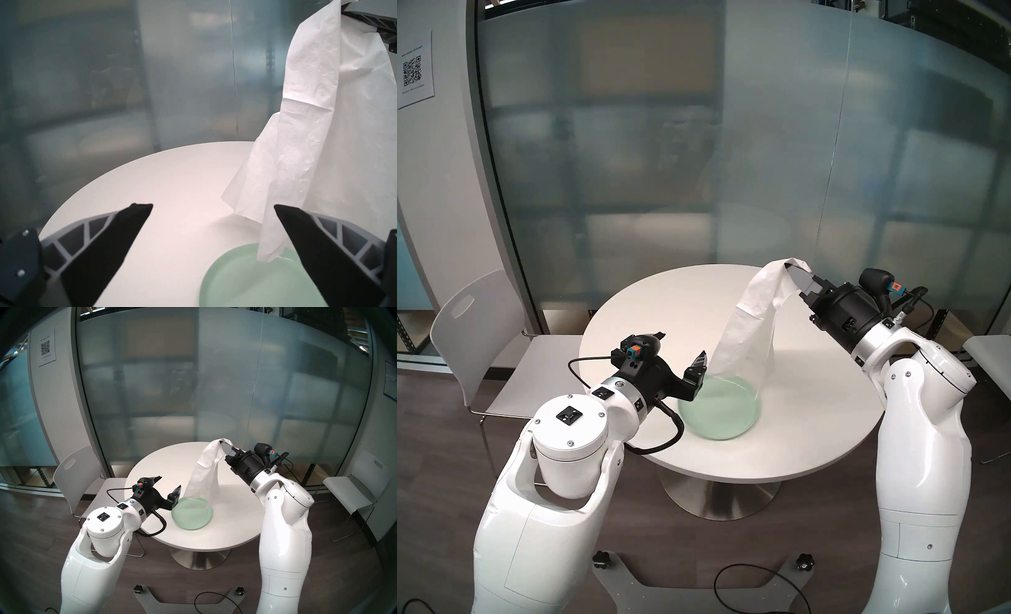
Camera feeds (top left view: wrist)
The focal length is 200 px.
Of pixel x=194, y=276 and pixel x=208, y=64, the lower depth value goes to pixel x=194, y=276.
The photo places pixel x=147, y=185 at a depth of 63.0 centimeters.
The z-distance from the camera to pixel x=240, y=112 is 110.0 centimeters.
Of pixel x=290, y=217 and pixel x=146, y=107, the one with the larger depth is pixel x=146, y=107.
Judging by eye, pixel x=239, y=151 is 80.8 centimeters from the camera.
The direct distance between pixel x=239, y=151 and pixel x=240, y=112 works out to 37.9 centimeters.
